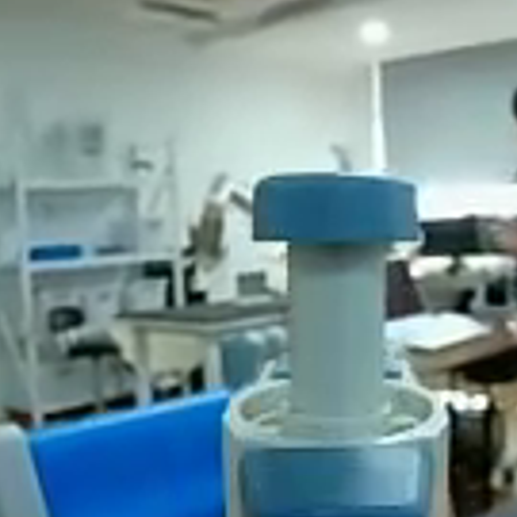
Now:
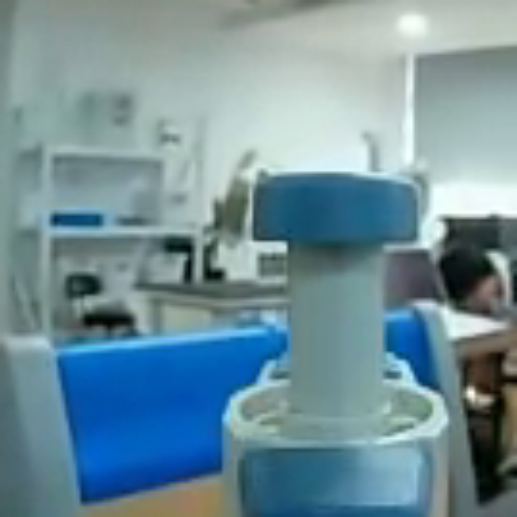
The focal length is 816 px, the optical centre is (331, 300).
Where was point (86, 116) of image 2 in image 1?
[56, 149]
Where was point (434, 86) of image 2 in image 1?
[400, 92]
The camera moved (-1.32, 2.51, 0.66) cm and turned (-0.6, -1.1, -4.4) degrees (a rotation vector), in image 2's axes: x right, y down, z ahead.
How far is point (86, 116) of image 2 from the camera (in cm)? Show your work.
Match in image 1: (56, 149)
Lens distortion: too large to triangulate
Depth ~ 485.1 cm
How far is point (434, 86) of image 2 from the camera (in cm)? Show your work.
Match in image 1: (400, 92)
Lens distortion: too large to triangulate
Depth ~ 639.9 cm
